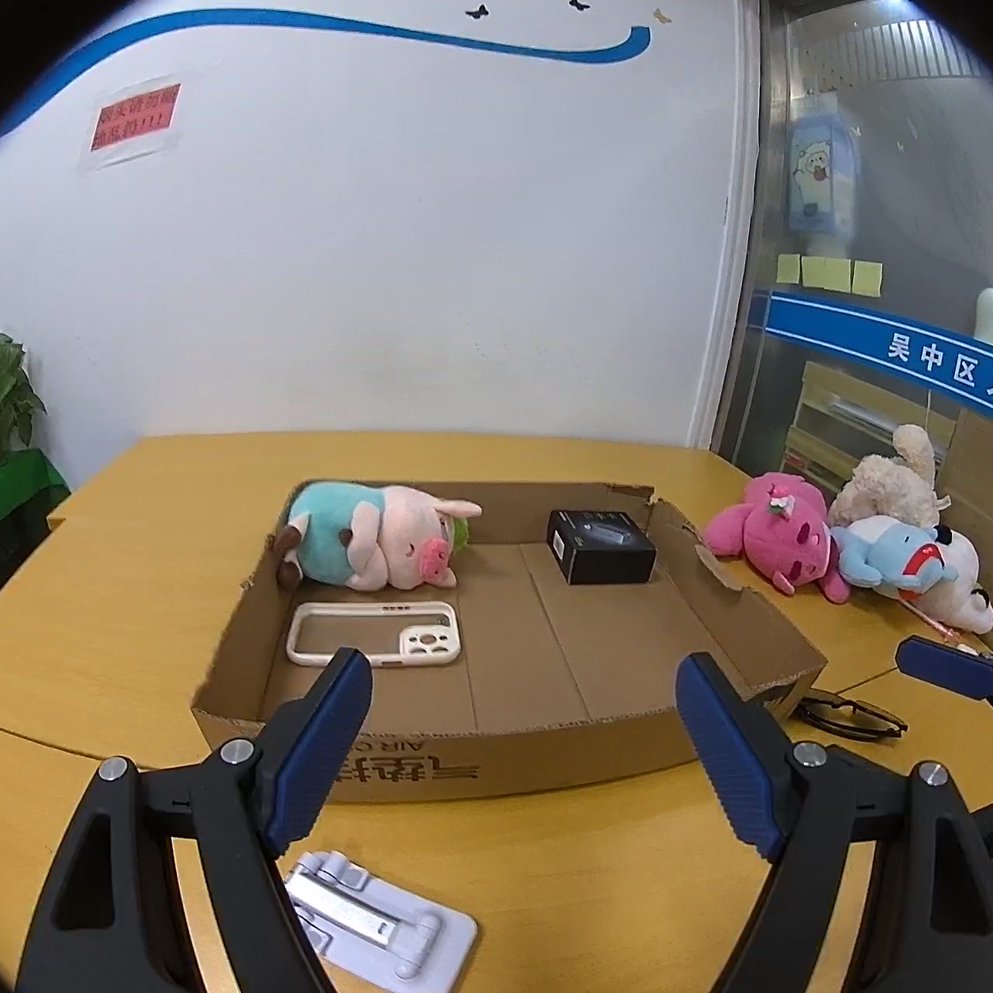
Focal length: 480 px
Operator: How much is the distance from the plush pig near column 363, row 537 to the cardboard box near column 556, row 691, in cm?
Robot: ~21.4 cm
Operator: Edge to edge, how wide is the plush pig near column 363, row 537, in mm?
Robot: ~96 mm
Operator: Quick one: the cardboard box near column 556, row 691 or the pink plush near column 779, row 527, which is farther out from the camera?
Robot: the pink plush
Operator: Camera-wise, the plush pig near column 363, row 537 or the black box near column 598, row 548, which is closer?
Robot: the plush pig
